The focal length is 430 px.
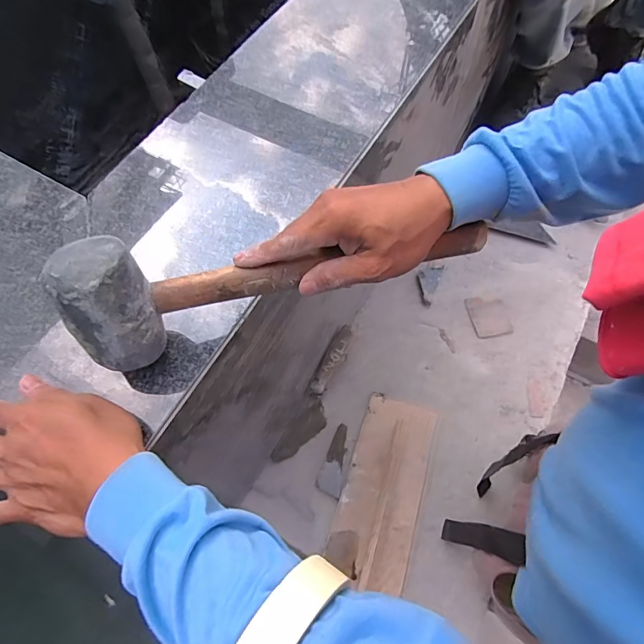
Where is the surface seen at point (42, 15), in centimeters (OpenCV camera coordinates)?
(-93.5, -102.6, 144.3)

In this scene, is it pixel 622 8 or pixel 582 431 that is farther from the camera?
pixel 622 8

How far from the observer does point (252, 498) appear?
2.403ft

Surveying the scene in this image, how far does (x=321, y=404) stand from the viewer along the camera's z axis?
31.60 inches

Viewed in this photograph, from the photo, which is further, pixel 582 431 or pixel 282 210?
pixel 282 210

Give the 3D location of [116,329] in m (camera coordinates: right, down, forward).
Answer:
(-0.143, 0.005, 0.299)

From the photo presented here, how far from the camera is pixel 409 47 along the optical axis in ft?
1.769

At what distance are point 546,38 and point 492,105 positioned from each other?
1.059 feet

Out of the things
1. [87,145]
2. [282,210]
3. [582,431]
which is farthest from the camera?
[87,145]

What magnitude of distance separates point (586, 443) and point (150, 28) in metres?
2.121

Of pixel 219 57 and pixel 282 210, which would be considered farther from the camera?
pixel 219 57

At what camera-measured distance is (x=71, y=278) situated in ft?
0.897

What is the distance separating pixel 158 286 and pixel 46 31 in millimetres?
1712

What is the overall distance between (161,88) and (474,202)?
1.680m

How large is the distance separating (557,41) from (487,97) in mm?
300

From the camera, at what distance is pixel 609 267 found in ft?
0.789

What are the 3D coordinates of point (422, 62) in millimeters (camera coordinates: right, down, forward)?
(125, -321, 533)

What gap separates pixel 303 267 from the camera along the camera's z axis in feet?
1.091

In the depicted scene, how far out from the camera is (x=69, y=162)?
169.8cm

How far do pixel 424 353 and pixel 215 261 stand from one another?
0.545m

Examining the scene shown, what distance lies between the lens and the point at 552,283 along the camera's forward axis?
2.990 feet

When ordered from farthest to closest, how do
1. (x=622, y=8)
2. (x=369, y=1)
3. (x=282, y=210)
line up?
(x=622, y=8) → (x=369, y=1) → (x=282, y=210)

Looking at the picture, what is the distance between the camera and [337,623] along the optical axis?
22.0 cm
